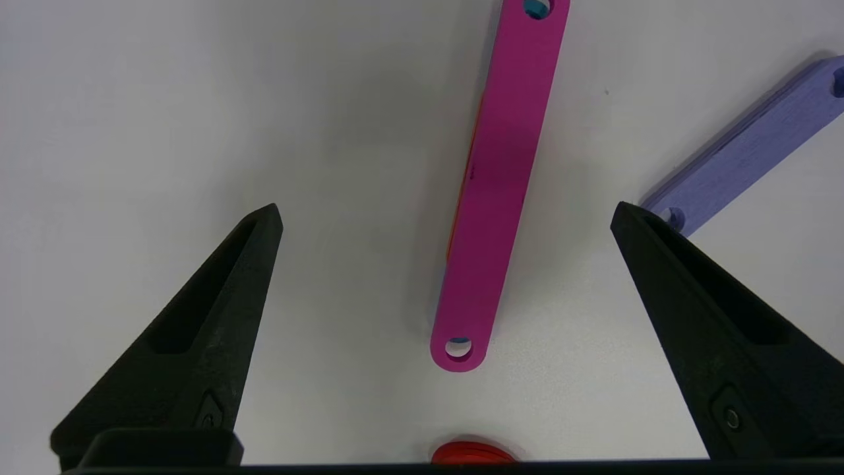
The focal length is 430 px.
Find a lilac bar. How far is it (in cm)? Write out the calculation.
Pixel: (744, 152)
Endpoints: (734, 120), (772, 168)
Size in pixels = sqrt((772 - 734)^2 + (168 - 120)^2) = 61 px
True size ≈ 2.1 cm
Depth = focal length * true size / size in pixels = 430 * 2.1 / 61 = 14.8 cm
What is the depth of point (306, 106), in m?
0.142
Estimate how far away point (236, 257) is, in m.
0.098
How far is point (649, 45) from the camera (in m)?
0.145
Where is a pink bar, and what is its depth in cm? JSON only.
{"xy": [498, 184], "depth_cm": 13.5}
